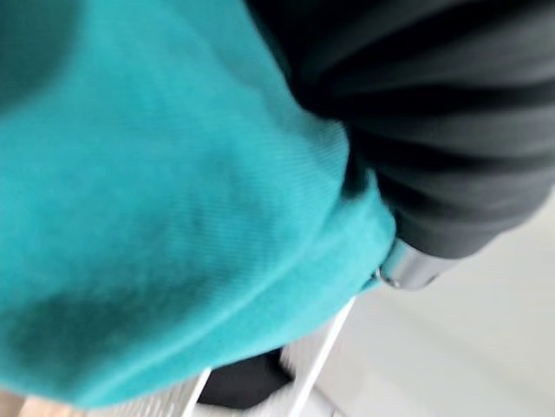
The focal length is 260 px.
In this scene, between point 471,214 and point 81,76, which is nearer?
point 81,76

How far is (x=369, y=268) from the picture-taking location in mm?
82

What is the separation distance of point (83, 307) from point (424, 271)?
0.09 meters

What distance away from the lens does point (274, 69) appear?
5.7 centimetres

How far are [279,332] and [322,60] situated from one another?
0.07m

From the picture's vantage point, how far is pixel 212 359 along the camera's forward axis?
2.71 inches

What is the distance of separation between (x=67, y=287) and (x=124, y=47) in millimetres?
47

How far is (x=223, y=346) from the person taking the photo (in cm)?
6.7

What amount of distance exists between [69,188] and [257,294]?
0.04 meters

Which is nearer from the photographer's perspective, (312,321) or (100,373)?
(100,373)

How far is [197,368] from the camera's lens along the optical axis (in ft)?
0.22

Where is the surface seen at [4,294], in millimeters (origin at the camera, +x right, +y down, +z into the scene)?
(-52, 15, 48)

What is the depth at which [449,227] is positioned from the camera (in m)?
0.07

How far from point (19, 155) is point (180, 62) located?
3.3 centimetres

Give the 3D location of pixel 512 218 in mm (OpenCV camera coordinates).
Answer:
(59, 0, 68)

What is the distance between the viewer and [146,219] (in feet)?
0.18

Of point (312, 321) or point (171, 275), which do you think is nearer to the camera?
point (171, 275)

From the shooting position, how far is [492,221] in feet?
0.23

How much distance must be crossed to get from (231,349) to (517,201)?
3.22 inches

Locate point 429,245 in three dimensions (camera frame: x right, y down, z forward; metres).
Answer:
(0.043, 0.009, 0.079)

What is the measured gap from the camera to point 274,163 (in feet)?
0.18
